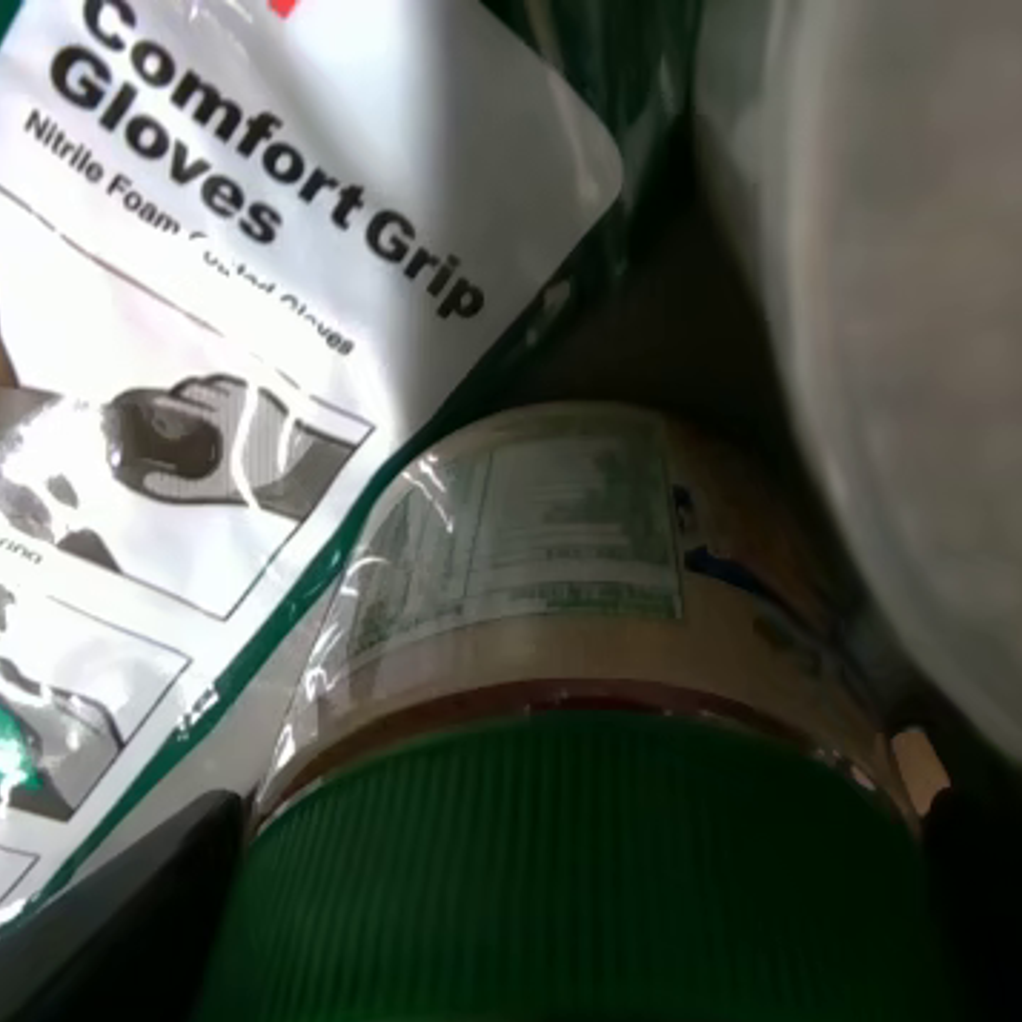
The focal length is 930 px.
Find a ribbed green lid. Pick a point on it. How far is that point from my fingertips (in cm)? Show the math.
Where the fingertips would meet: at (567, 845), depth ≈ 9.5 cm
Ribbed green lid: at (559, 868), depth ≈ 5.8 cm
Forward = object depth − fingertip depth = 5.8 − 9.5 = -3.7 cm
Right of the fingertips ≈ 0.0 cm
Down from the fingertips ≈ -1.2 cm
Total distance = √(forward² + right² + down²) = √((-3.7)² + 0.0² + (-1.2)²) = 3.9 cm
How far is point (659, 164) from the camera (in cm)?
10.8
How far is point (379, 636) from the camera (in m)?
0.083
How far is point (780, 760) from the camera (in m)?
0.069
